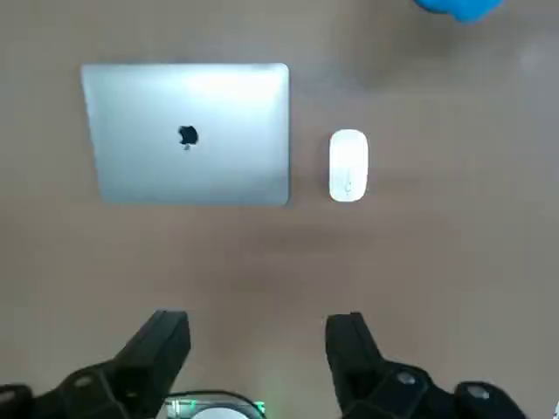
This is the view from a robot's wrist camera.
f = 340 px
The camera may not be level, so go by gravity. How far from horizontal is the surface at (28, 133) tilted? 0 deg
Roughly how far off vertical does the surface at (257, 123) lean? 90 deg
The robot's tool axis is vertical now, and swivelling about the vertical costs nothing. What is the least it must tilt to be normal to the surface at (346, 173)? 1 deg
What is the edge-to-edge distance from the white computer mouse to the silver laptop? 6.2 centimeters
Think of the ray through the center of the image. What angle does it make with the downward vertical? 16 deg
